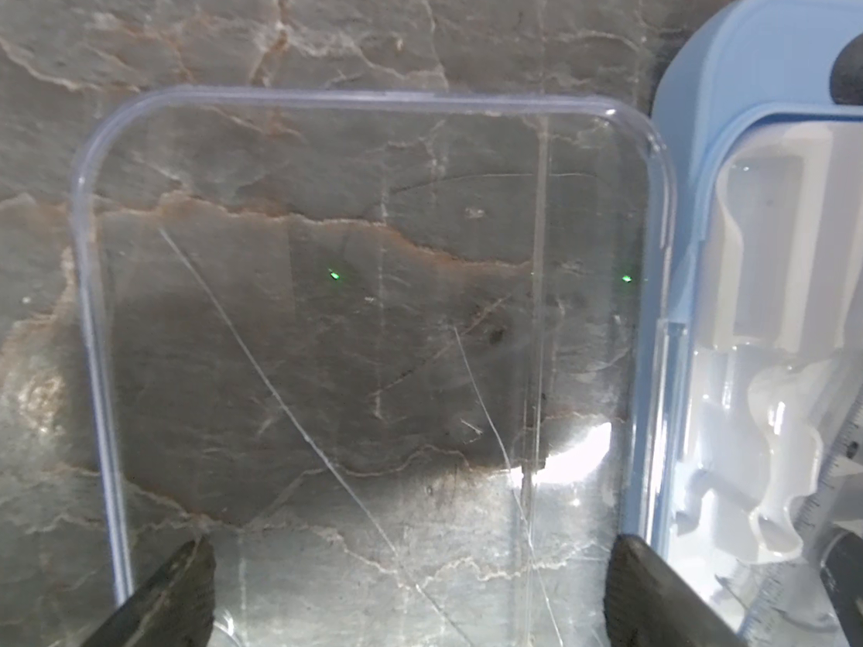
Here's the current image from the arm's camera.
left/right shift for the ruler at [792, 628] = right by 100 mm
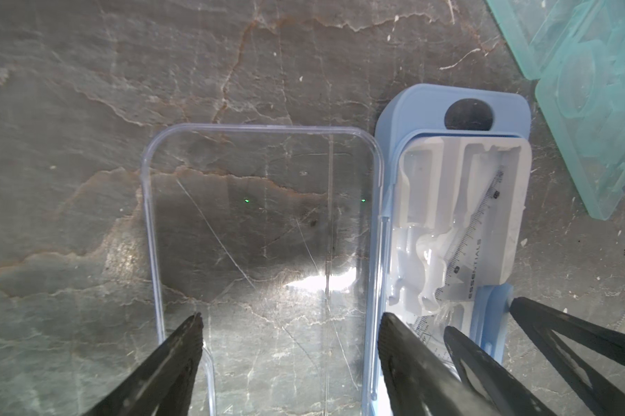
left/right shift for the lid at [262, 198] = left by 13 mm
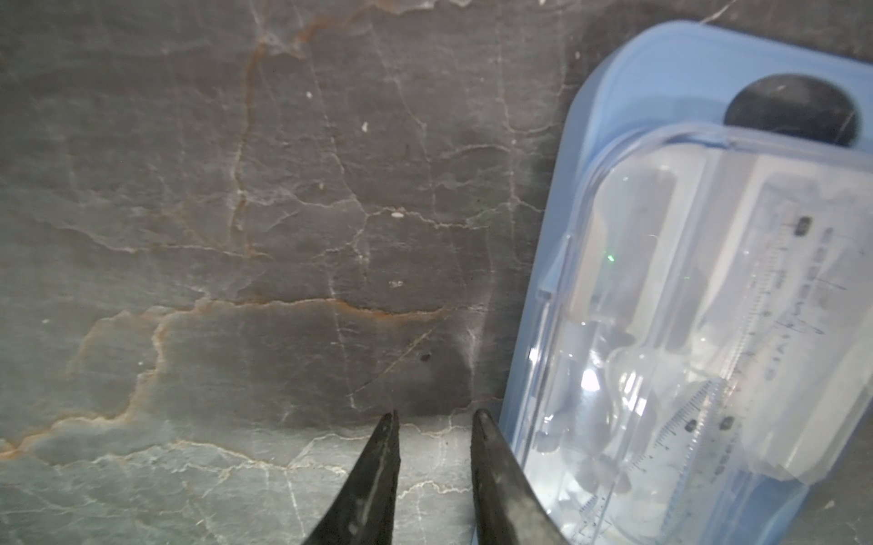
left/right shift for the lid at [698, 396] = right by 83 mm
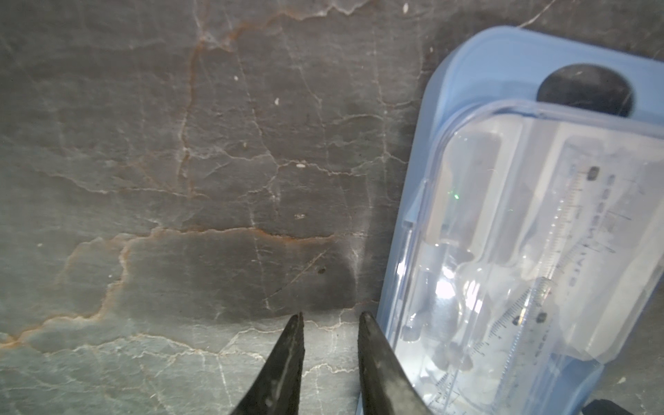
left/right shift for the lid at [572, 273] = right by 91 mm
